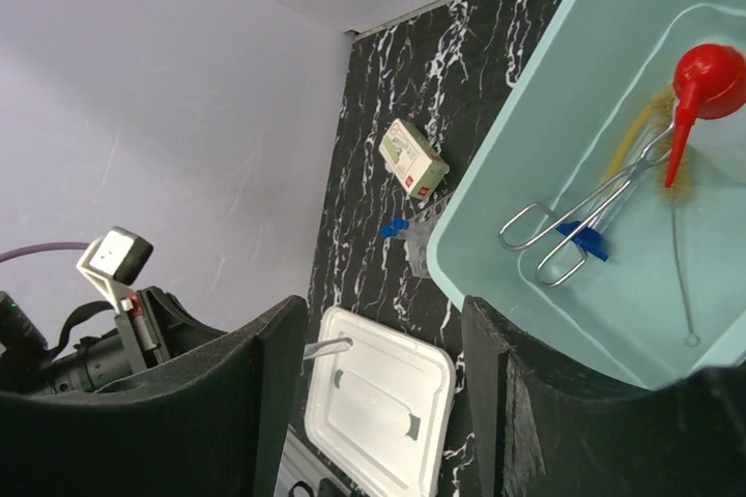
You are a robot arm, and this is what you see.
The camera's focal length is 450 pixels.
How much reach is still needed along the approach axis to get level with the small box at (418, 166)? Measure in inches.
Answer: ~14.5 in
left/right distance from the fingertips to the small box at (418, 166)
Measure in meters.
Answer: right 0.029 m
